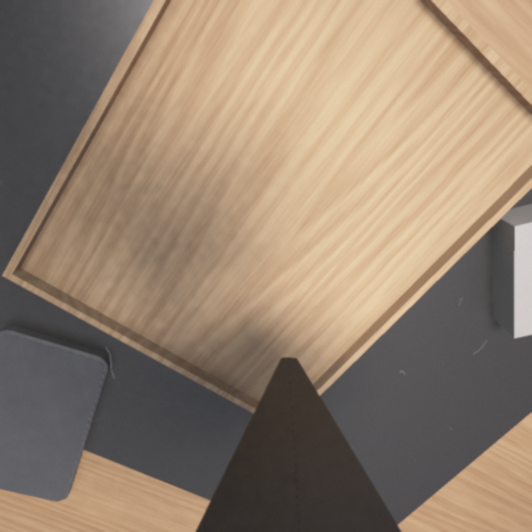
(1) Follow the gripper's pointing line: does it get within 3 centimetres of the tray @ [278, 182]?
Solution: no
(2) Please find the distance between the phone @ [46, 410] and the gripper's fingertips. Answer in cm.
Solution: 20.3
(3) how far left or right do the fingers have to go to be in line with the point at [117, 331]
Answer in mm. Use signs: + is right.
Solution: -101
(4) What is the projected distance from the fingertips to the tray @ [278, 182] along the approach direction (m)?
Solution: 0.088
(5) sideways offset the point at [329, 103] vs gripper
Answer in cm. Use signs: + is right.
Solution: 2.1
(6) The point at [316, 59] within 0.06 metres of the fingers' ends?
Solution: no
